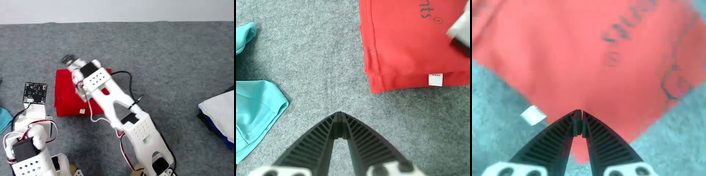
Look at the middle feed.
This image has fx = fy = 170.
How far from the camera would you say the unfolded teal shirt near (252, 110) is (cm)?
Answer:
Its depth is about 25.7 cm.
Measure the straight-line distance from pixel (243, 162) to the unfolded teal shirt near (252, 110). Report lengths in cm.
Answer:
approx 8.4 cm
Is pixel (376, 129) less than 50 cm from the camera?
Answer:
yes
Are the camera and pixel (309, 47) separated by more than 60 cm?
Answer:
no
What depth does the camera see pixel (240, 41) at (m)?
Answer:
0.270 m or so.
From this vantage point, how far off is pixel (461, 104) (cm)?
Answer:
20.6 cm or so.
